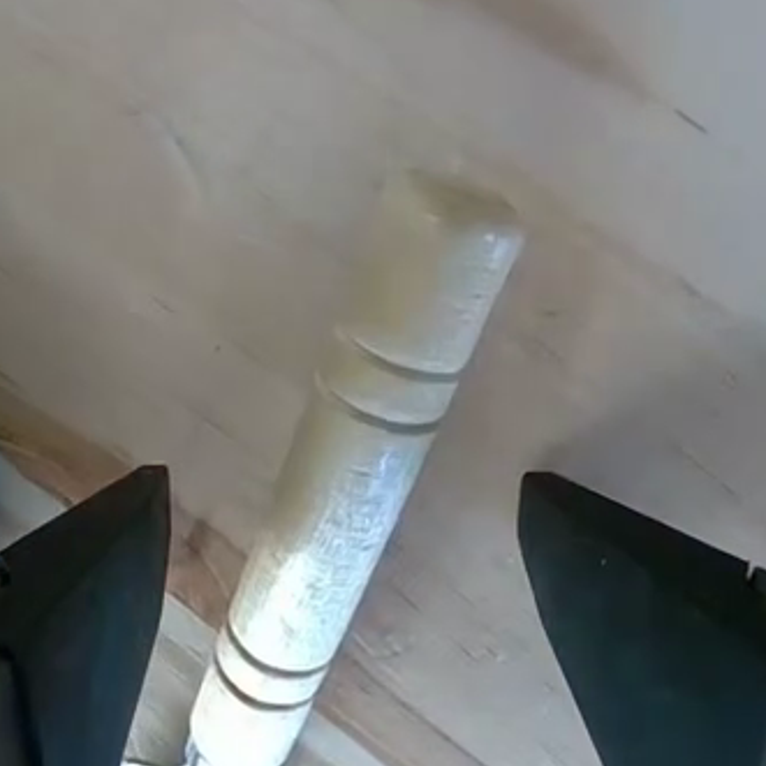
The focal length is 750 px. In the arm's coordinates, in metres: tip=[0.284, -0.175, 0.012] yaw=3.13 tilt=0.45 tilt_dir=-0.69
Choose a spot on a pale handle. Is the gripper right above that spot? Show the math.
Pale handle: at (362, 482)
Where the gripper would land: (349, 514)
Offset right in the picture ≈ 0.005 m
Offset up in the picture ≈ 0.008 m
Picture right, in the arm's axes = (cos(yaw), sin(yaw)) = (cos(3.13), sin(3.13)) = (-1.000, 0.012)
Picture up, in the arm's axes = (-sin(yaw), cos(yaw)) = (-0.012, -1.000)
Move = offset right · picture right + offset up · picture up = 0.005 · (-1.000, 0.012) + 0.008 · (-0.012, -1.000) = (-0.005, -0.008) m
New position = tip + move = (0.284, -0.175) + (-0.005, -0.008) = (0.279, -0.183) m
Length of the move = √((-0.005)² + (-0.008)²) = 0.009 m
Lined up (within 0.02 m)? 0.009 < 0.02, so yes
